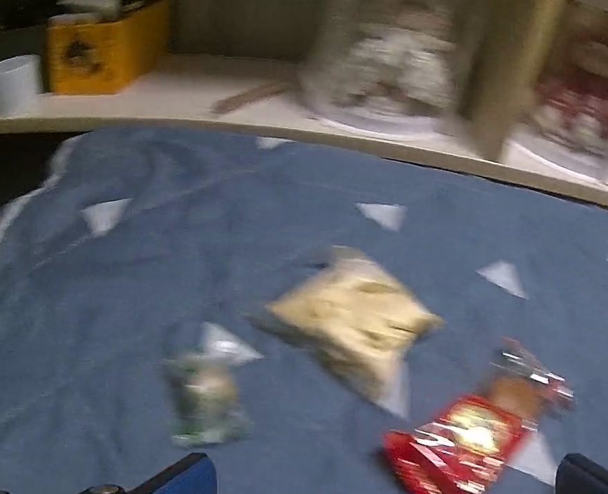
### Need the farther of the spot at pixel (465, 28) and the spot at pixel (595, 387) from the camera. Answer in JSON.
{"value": "spot at pixel (465, 28)"}

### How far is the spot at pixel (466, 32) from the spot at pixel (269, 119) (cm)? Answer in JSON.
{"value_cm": 22}

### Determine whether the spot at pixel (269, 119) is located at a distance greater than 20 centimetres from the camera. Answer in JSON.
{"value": true}

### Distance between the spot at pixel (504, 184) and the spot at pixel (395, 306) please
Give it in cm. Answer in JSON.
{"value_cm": 28}

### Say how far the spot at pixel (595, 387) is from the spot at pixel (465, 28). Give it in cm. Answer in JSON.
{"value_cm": 37}

